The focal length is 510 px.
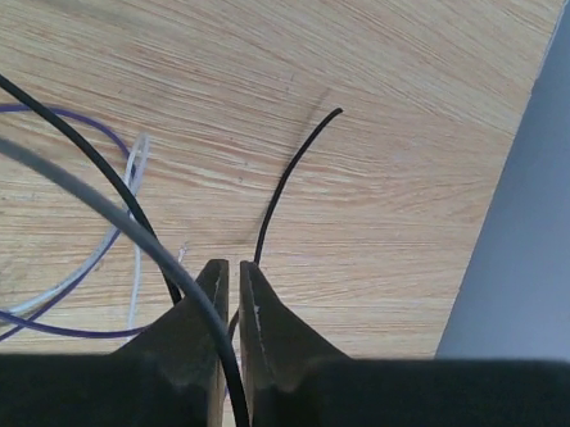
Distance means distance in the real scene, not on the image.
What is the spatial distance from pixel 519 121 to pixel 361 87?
15.6 cm

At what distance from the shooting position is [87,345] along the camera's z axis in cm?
19.8

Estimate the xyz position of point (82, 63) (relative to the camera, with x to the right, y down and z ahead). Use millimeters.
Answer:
(-67, -50, 163)

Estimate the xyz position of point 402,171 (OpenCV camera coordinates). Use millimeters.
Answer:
(65, -24, 287)

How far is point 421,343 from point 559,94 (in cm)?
22.2

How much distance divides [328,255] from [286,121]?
0.269 ft

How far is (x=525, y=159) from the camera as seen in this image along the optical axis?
1.381 ft

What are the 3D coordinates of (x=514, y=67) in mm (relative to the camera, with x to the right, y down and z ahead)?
(142, -91, 322)

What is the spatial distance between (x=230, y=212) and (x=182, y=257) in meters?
0.03

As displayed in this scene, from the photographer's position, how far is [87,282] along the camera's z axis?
189 millimetres

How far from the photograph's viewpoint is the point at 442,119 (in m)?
0.29

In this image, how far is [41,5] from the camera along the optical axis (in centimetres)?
14.9

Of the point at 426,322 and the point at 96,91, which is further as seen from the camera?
the point at 426,322

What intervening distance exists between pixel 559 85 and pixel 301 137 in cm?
27.7

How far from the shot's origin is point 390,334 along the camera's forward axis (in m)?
0.34

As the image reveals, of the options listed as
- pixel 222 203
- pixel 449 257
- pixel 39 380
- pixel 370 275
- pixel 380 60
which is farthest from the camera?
pixel 449 257

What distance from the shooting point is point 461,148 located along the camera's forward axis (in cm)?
31.6

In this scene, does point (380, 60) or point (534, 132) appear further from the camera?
point (534, 132)

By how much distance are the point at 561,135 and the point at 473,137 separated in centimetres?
12.8

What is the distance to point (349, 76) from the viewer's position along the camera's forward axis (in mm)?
239

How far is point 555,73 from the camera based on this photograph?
0.41 metres

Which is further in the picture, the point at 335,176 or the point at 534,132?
the point at 534,132

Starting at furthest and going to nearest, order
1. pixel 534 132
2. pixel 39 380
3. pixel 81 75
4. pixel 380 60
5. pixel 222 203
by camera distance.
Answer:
pixel 534 132 > pixel 380 60 > pixel 222 203 > pixel 81 75 > pixel 39 380
